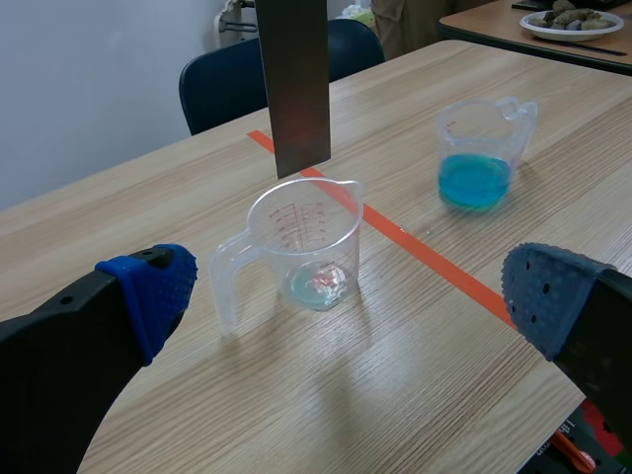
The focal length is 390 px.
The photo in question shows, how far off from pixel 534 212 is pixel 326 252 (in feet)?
0.85

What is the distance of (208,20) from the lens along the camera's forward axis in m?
1.98

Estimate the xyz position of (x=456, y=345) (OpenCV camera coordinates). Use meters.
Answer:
(0.109, 0.079, 0.306)

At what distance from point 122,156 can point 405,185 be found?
4.258 feet

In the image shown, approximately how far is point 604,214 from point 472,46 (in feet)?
1.83

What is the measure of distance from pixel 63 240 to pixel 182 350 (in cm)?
25.1

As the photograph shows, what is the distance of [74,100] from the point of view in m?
1.23

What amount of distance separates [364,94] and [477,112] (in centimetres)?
30.0

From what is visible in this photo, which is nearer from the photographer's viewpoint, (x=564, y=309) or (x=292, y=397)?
(x=564, y=309)

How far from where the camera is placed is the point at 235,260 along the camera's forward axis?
303 mm

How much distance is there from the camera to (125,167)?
580mm

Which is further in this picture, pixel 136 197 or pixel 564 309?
pixel 136 197

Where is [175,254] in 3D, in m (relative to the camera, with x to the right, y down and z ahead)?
(-0.037, 0.002, 0.099)

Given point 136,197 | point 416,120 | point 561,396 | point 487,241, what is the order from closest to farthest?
point 561,396 < point 487,241 < point 136,197 < point 416,120

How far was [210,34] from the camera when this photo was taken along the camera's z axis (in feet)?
6.61

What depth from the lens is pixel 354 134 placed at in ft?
1.90

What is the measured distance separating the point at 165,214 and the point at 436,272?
12.96 inches

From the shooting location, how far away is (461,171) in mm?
399

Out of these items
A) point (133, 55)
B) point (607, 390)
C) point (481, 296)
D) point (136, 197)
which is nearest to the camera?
point (607, 390)

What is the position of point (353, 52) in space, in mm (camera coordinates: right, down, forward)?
(73, -406, 816)

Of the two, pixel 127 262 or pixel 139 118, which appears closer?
pixel 127 262

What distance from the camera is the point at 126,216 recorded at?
0.49 meters

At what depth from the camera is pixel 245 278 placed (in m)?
0.38
